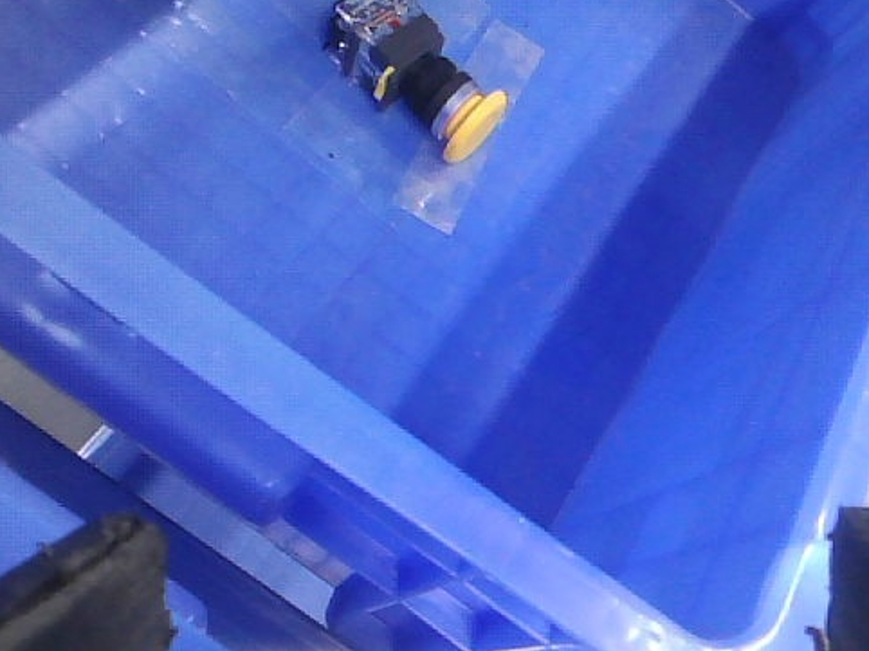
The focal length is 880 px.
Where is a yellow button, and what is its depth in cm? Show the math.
Location: (480, 118)
Edge pixels: (446, 157), (501, 91)
Apparent size = √((501 − 446)² + (157 − 91)²) = 86 px
Physical size ≈ 4.1 cm
Depth = focal length × physical size / apparent size = 880 × 4.1 / 86 = 42.0 cm
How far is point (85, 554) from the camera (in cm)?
8.1
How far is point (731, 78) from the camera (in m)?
0.501
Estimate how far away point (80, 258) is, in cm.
16.7
